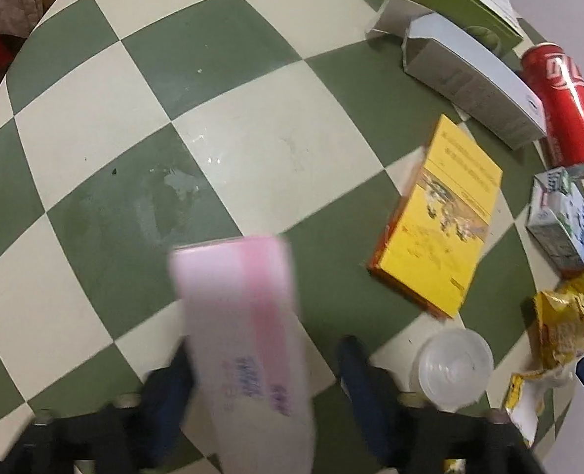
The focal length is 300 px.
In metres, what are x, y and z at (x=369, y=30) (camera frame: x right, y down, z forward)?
(0.050, -0.128, 0.151)

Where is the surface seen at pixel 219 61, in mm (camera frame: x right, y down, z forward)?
(-35, -90, 132)

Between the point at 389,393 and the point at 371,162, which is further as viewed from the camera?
the point at 371,162

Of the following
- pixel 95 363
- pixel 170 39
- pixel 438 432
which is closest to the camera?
pixel 438 432

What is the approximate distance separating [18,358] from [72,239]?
74 mm

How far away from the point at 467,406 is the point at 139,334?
7.42 inches

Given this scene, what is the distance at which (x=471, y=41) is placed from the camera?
12.5 cm

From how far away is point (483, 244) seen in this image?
0.445 feet

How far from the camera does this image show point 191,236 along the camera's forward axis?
12.2 centimetres

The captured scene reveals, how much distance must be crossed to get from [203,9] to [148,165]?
0.339 feet

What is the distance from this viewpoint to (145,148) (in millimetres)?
121

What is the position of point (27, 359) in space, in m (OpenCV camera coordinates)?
(-0.132, 0.059, 0.099)

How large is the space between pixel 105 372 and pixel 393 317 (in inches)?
5.42

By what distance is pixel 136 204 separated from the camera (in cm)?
11.9

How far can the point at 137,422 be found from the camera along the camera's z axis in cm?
6.3

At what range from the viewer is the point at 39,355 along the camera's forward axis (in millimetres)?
101

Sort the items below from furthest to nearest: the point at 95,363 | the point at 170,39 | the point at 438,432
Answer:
the point at 170,39
the point at 95,363
the point at 438,432

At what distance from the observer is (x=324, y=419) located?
125 mm

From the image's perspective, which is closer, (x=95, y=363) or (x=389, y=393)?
(x=389, y=393)

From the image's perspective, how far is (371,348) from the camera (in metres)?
0.133

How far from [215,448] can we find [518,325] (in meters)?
0.197
